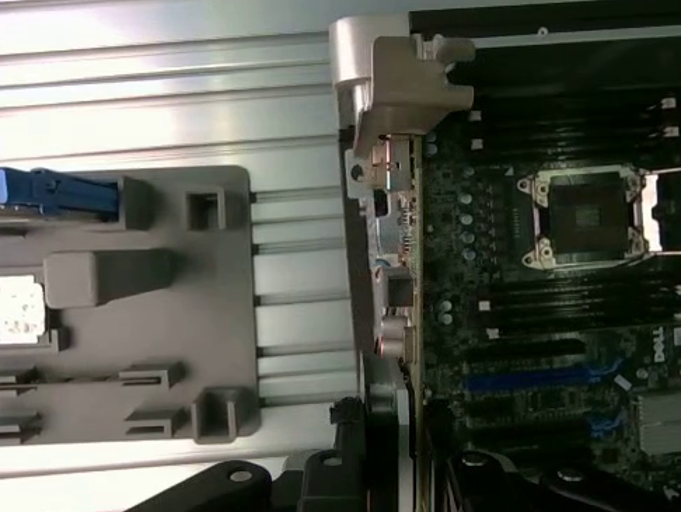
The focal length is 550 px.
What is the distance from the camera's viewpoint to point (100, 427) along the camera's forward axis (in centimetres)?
43.0

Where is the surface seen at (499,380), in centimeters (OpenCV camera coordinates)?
(11.9, 9.3, 40.7)

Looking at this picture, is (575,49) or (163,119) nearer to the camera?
(575,49)

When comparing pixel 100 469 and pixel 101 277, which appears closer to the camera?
pixel 101 277

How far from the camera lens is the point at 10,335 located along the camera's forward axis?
1.360 ft

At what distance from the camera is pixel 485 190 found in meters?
0.40

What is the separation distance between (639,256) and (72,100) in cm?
44.8

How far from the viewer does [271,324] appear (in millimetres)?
432

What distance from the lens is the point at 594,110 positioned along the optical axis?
0.40 metres

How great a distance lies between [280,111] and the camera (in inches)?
16.74

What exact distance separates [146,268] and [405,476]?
0.28 meters

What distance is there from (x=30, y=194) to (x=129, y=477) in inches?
10.16

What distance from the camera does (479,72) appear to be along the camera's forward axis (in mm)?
296

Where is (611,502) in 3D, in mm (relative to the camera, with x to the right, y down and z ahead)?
(46, 41, 90)

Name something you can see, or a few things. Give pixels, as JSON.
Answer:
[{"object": "gpu", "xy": [390, 204]}]

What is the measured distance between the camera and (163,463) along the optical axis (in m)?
0.44

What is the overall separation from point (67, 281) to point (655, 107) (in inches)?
16.00

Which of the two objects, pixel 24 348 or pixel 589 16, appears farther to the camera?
pixel 24 348
